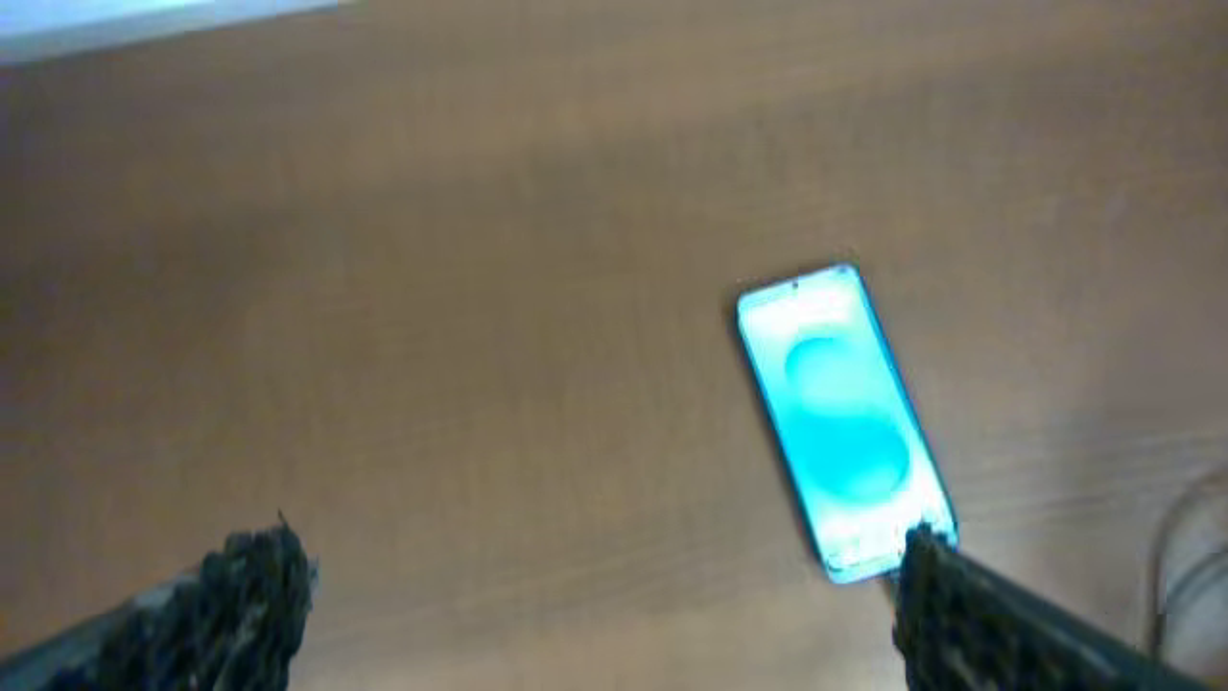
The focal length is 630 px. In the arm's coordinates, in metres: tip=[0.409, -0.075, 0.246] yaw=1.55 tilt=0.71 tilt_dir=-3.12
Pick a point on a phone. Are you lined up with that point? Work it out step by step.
Phone: pixel (845, 423)
Going straight down, the gripper lands at: (630, 525)
Offset right in the picture: about 0.118 m
Offset up in the picture: about 0.056 m
Picture right, in the arm's axes = (cos(yaw), sin(yaw)) = (cos(1.55), sin(1.55)) = (0.021, 1.000)
Picture up, in the arm's axes = (-sin(yaw), cos(yaw)) = (-1.000, 0.021)
Move = offset right * picture right + offset up * picture up = 0.118 * (0.021, 1.000) + 0.056 * (-1.000, 0.021) = (-0.054, 0.119) m
Target = tip + move = (0.409, -0.075) + (-0.054, 0.119) = (0.355, 0.044) m
Length of the move = sqrt((-0.054)^2 + 0.119^2) = 0.131 m
Lined up (within 0.02 m)? 0.131 >= 0.02, so no
